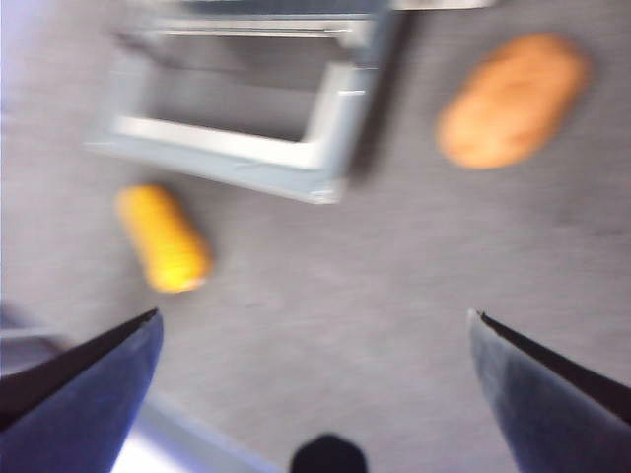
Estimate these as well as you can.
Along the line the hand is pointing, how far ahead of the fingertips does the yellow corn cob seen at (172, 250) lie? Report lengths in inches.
About 10.2 in along the axis.
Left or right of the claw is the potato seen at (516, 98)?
Right, no doubt.
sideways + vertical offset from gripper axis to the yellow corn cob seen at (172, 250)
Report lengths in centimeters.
Go 13.7 cm to the left and 8.8 cm down.
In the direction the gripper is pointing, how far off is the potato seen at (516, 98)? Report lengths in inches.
Something like 6.5 in.
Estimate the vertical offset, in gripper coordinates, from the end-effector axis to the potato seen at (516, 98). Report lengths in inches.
For the arm to point straight at the potato seen at (516, 98), its up/down shift in the tool frame is 2.1 in up.
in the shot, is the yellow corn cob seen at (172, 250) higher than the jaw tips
Yes.
